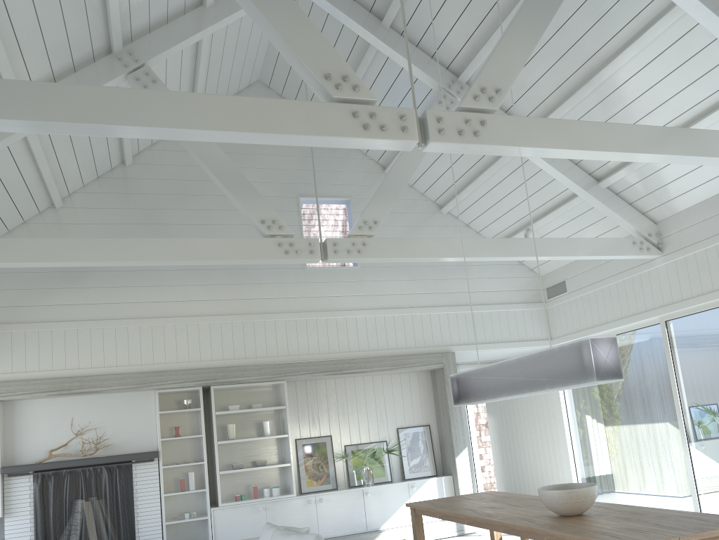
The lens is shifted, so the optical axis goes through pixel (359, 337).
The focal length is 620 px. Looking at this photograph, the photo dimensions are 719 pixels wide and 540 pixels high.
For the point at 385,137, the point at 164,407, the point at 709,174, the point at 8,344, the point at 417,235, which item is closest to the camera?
the point at 385,137

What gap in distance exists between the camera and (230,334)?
7.71 m

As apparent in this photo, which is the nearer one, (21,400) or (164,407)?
(21,400)

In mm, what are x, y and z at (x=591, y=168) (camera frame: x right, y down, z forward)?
(2585, -1887, 6895)

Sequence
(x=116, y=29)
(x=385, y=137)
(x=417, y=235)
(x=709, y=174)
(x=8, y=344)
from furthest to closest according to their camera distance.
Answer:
(x=417, y=235)
(x=8, y=344)
(x=709, y=174)
(x=116, y=29)
(x=385, y=137)

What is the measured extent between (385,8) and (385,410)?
16.0ft

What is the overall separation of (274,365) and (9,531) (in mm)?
3388

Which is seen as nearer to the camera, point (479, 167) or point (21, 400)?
point (21, 400)

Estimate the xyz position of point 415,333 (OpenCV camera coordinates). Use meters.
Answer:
(0.76, -0.06, 8.48)

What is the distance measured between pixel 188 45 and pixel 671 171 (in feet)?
16.4

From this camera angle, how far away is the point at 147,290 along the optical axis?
7.49 meters

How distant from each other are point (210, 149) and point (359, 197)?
3246 millimetres

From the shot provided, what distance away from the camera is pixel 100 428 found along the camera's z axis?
23.5 feet

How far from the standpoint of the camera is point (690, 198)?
259 inches

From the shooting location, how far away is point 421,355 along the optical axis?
8.36 m

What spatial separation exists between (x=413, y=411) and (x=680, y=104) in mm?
4858

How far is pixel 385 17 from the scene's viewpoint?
6351 mm

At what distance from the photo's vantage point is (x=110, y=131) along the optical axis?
3148 millimetres

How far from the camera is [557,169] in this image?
683 cm

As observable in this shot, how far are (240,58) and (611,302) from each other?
553 centimetres

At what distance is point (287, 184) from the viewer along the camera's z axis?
8.30m

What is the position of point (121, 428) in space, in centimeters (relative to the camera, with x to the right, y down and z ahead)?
(-277, 106, 723)
